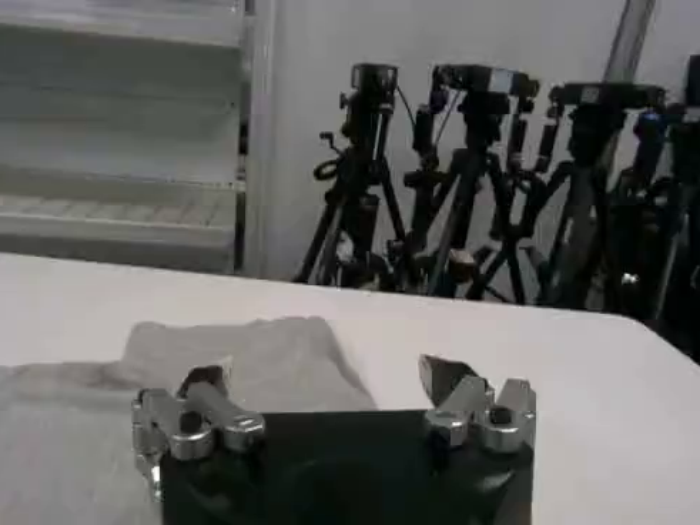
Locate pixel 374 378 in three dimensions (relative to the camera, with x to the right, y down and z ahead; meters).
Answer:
(0.019, 0.092, 0.376)

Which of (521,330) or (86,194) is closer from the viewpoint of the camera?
(521,330)

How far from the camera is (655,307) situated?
46.08 inches

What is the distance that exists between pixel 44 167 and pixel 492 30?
51.11 inches

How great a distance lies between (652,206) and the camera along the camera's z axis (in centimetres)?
120.7

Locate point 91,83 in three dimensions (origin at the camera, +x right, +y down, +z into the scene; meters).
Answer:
(-0.633, -0.438, 1.118)

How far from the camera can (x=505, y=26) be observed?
4.635 feet

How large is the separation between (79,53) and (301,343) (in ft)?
3.541

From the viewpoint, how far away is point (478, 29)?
4.595 ft

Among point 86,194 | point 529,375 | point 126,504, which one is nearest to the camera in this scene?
point 126,504

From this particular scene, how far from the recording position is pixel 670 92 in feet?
5.138

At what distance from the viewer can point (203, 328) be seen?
0.407m

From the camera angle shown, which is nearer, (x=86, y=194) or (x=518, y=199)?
(x=86, y=194)

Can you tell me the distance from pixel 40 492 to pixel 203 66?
1.104 m

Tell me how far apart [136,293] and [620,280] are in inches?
39.30

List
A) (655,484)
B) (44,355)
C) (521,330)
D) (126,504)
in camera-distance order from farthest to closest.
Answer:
(521,330) → (44,355) → (655,484) → (126,504)

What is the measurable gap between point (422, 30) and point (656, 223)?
31.65 inches

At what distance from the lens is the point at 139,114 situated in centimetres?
115.5

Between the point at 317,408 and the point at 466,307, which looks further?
the point at 466,307

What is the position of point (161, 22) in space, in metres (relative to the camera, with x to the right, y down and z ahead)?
(-0.331, -0.421, 0.811)

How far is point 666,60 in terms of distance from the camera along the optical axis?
5.014 feet

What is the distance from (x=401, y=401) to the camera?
0.352m

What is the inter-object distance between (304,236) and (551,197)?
68.5cm
